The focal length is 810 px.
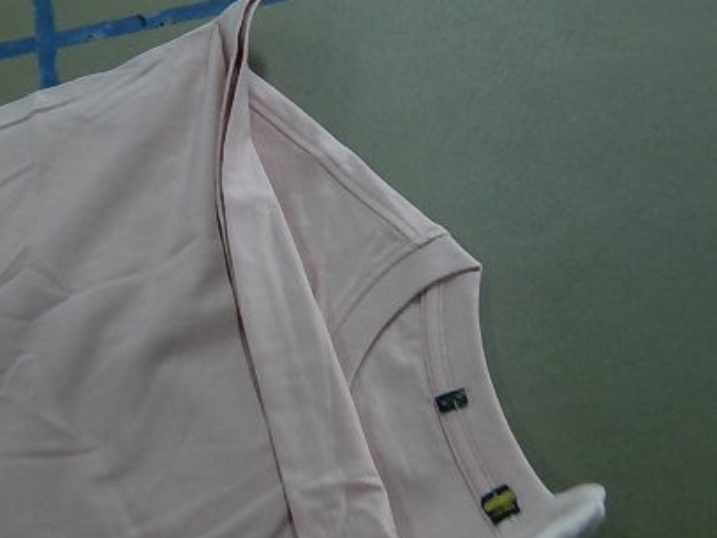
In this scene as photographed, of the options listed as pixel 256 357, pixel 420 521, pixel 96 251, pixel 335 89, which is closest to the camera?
pixel 420 521

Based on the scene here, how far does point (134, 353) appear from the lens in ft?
1.134

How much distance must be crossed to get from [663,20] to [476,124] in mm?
107

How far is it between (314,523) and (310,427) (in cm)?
3.7

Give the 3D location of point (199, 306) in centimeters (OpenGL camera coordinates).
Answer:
(-6.8, -1.6, -35.2)

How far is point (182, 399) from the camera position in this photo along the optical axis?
33.7cm

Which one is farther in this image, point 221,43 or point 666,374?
point 221,43

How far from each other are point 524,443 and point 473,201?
10.9 centimetres

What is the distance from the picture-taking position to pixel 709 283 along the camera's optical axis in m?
0.343

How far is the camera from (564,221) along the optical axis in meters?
0.357

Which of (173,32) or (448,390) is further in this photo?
(173,32)

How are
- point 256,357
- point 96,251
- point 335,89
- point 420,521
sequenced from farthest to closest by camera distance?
point 335,89 > point 96,251 > point 256,357 > point 420,521

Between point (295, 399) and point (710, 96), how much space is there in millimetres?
235

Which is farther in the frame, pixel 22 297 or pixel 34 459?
pixel 22 297

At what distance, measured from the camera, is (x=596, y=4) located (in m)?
0.399

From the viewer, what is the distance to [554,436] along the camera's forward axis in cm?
32.2

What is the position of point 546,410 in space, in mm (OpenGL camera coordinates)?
(76, -57, -326)

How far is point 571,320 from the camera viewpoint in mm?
340

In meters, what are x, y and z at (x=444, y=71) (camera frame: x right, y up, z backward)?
(0.041, 0.094, -0.390)

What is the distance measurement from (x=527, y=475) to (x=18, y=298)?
0.751ft

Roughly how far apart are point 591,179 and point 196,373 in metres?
0.193

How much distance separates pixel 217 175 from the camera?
361mm

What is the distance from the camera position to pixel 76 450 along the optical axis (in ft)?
1.085
